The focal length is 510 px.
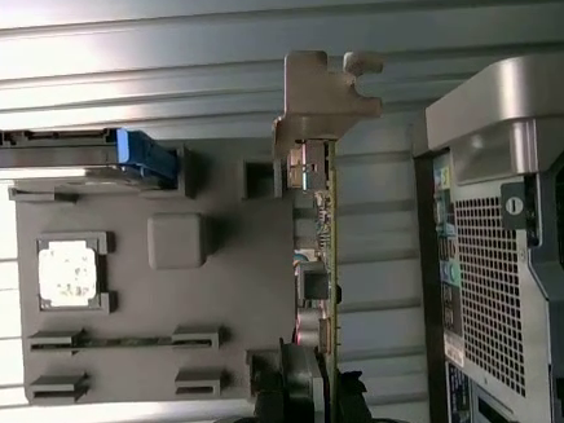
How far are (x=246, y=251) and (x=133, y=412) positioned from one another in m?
0.16

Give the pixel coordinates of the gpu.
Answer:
[324, 245]

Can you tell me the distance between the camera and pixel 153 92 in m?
0.41

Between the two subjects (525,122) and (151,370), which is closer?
(525,122)

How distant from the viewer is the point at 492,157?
0.948ft

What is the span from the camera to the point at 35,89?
41.0 centimetres

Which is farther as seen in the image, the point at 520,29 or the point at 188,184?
the point at 520,29

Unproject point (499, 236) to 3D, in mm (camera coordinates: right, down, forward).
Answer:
(126, 14, 293)

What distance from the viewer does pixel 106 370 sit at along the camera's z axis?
400mm

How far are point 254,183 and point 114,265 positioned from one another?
0.13 m

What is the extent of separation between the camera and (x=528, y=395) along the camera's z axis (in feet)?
0.87

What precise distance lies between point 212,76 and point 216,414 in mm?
274

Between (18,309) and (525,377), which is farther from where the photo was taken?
(18,309)

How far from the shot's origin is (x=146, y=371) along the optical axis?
401 mm

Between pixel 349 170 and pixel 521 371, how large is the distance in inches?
7.84

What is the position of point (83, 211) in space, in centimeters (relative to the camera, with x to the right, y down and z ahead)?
(-15.7, 0.0, 40.2)

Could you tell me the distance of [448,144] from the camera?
329mm

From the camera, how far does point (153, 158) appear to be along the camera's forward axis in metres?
0.29
